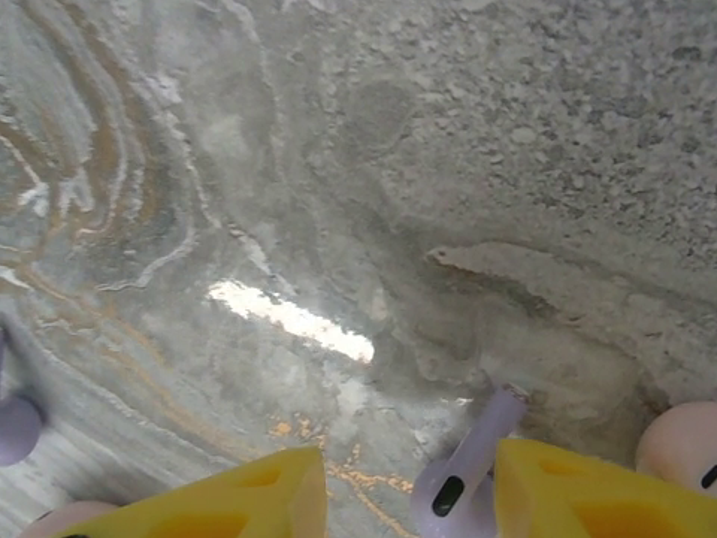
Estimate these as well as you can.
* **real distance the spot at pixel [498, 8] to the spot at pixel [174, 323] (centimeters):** 8.7
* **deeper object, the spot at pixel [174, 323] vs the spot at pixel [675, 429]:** spot at pixel [174, 323]
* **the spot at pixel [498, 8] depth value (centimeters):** 8.1
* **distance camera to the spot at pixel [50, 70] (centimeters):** 11.5
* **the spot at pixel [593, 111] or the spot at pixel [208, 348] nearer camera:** spot at pixel [593, 111]
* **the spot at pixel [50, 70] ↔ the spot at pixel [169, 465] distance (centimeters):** 8.8
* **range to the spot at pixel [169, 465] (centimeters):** 13.8
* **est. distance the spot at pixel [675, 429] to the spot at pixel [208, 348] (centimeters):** 8.7
